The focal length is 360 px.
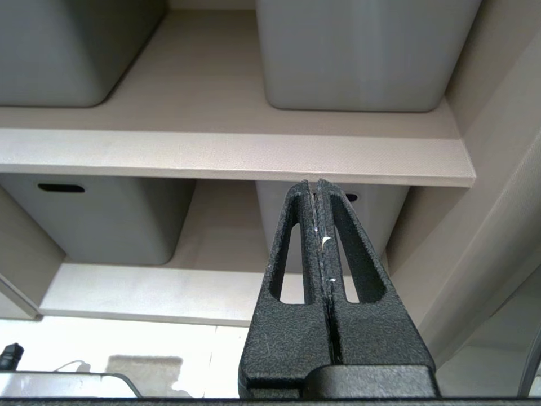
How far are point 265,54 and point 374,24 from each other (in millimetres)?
128

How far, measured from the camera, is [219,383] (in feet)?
2.259

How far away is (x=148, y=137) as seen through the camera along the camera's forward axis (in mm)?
464

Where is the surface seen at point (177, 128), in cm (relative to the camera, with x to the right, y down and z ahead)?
(-11.9, -9.6, 47.4)

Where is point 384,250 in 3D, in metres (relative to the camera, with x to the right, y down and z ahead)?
(0.249, 0.103, 0.777)

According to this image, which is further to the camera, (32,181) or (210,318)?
(210,318)

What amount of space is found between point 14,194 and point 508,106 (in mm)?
742

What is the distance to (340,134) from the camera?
0.452m

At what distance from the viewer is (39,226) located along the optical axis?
0.748m

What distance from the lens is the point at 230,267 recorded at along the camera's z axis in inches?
32.07

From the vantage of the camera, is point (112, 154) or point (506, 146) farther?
point (112, 154)

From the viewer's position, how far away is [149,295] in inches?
30.59

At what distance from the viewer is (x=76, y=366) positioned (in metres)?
0.718

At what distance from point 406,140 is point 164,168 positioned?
29.4 centimetres

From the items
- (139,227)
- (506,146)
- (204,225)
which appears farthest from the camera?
(204,225)

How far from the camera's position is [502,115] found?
13.67 inches

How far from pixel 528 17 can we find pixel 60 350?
2.966ft

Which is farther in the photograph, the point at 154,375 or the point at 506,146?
the point at 154,375

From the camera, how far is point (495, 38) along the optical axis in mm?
360

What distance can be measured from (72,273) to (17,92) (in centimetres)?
45.3

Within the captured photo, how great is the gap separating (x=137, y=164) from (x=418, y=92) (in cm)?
35.3

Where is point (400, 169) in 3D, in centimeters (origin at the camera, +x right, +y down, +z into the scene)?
(15.0, -3.9, 41.1)

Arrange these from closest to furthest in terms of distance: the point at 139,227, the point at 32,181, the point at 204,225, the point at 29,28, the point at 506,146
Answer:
1. the point at 506,146
2. the point at 29,28
3. the point at 32,181
4. the point at 139,227
5. the point at 204,225
